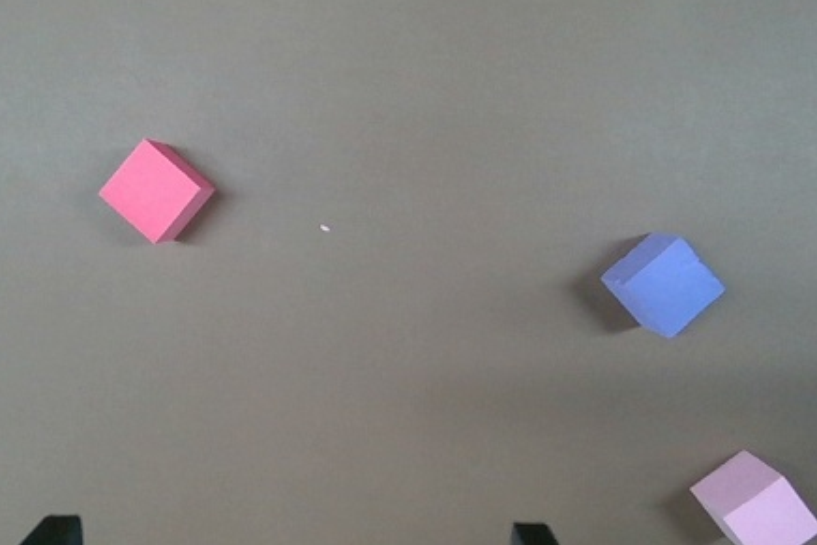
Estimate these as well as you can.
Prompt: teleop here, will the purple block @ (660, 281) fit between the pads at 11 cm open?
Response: Yes

